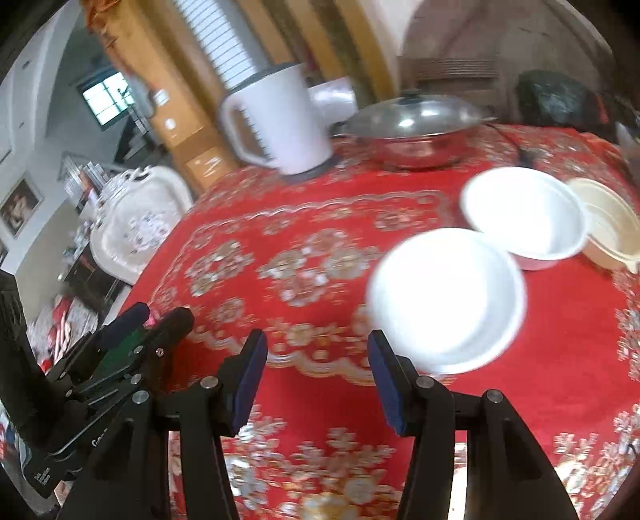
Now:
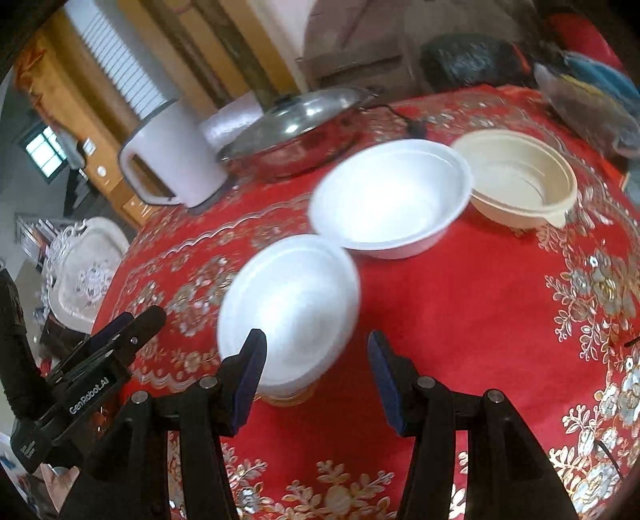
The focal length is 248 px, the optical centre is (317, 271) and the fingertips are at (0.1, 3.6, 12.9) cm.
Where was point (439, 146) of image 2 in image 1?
[559, 183]
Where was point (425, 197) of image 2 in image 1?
[542, 223]
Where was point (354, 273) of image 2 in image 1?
[521, 275]
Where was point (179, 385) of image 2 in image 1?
[277, 359]
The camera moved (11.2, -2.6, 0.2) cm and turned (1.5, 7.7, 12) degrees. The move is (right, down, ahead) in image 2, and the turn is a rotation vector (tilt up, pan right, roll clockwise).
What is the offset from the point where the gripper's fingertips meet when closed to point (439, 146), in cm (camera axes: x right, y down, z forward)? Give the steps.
Same point in image 1: (559, 183)
Lens distortion: too large to triangulate
Estimated depth ≈ 20.2 cm
Right of the camera ≈ 12.2 cm
Down from the camera ≈ -12.5 cm
Offset = (right, down, depth) - fingertips = (12.2, -12.5, 20.2) - (0.1, 3.6, 12.9) = (12.1, -16.1, 7.3) cm
If I closed now, would that point be between the fingertips? no
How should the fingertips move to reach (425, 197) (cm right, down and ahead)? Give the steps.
Same point in image 1: (542, 223)
Lens distortion: too large to triangulate
Estimated depth ≈ 23.9 cm
Right of the camera ≈ 11.6 cm
Down from the camera ≈ -8.0 cm
Offset = (right, down, depth) - fingertips = (11.6, -8.0, 23.9) - (0.1, 3.6, 12.9) = (11.5, -11.6, 11.0) cm
If I closed now, would that point be between the fingertips? no
